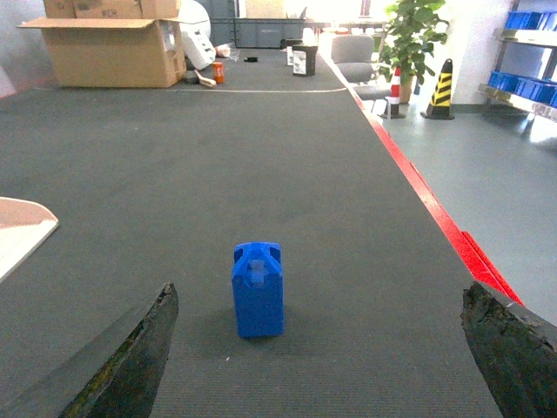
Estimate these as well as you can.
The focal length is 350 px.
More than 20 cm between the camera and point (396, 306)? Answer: Yes.
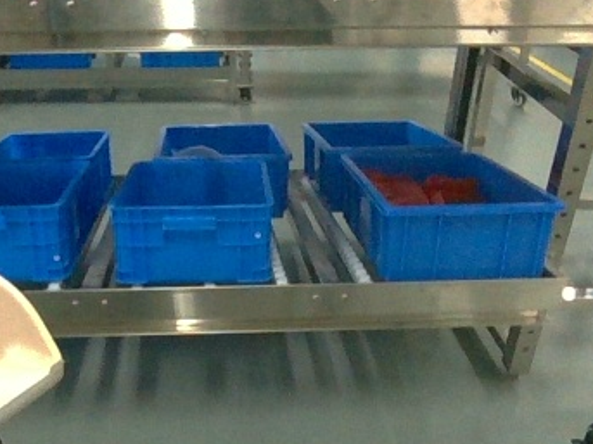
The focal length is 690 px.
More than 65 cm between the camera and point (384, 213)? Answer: Yes.
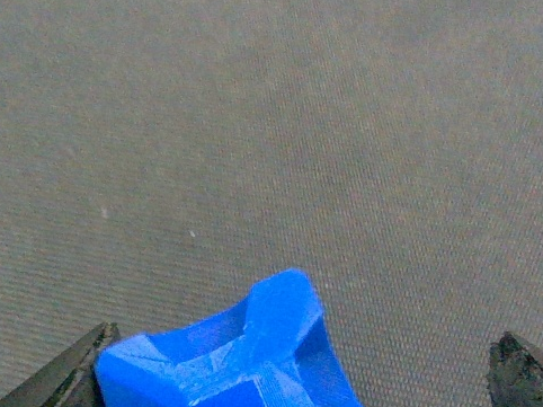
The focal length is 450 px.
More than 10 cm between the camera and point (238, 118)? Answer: Yes.
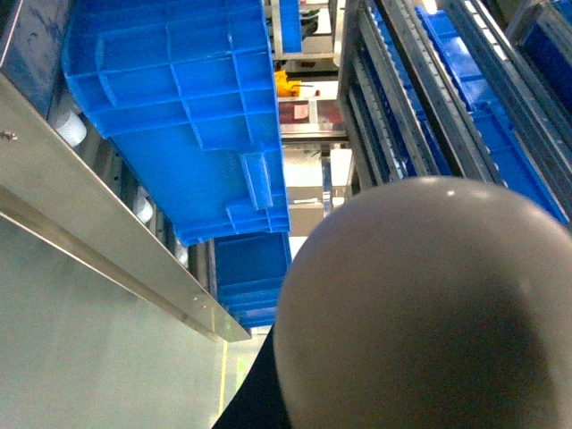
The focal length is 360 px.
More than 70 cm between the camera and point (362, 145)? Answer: Yes.
